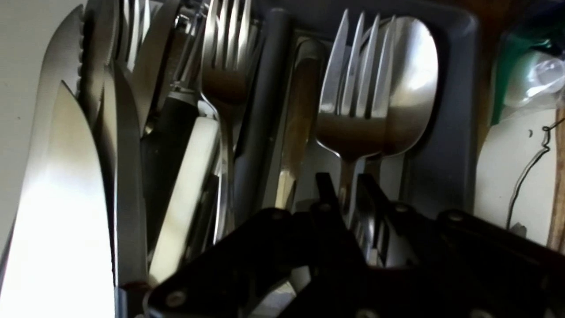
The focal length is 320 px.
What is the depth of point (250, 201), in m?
0.188
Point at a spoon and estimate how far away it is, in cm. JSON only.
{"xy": [415, 88], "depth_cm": 18.6}
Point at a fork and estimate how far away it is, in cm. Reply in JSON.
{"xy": [353, 133], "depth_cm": 18.3}
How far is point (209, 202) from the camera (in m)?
0.183
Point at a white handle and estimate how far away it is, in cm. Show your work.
Pixel: (185, 199)
Endpoints: (170, 197), (197, 206)
Span in the image = sqrt((197 - 170)^2 + (206 - 197)^2) = 28 px
Physical span ≈ 1.5 cm
Distance = focal length * physical span / span in the image = 320 * 1.5 / 28 = 17.1 cm
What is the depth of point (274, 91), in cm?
19.8
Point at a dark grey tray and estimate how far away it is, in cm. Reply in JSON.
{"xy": [446, 145], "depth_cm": 17.9}
